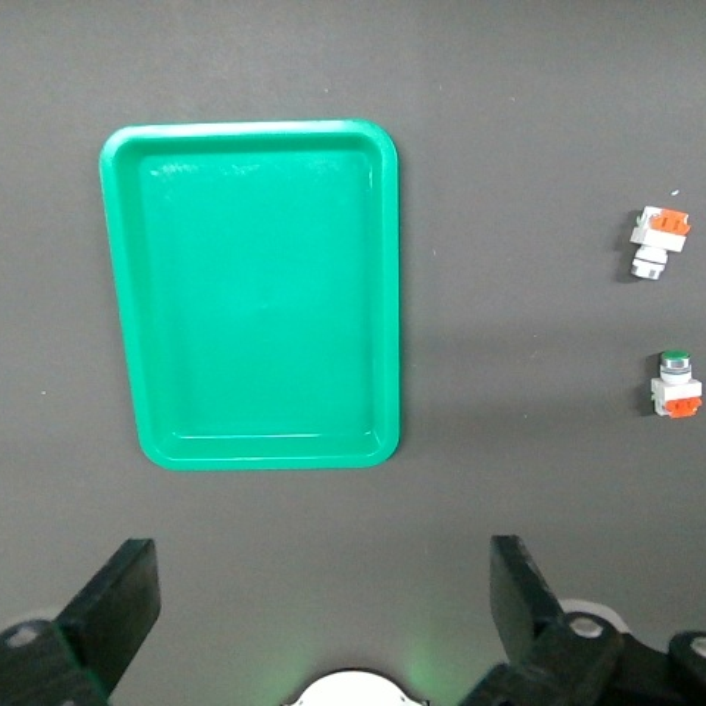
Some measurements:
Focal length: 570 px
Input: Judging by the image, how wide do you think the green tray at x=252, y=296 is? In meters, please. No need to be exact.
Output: 0.26 m
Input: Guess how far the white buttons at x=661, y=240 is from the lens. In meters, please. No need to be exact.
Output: 0.52 m
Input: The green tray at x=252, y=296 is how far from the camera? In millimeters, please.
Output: 562 mm
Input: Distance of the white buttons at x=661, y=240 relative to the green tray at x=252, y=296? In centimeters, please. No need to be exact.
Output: 39 cm
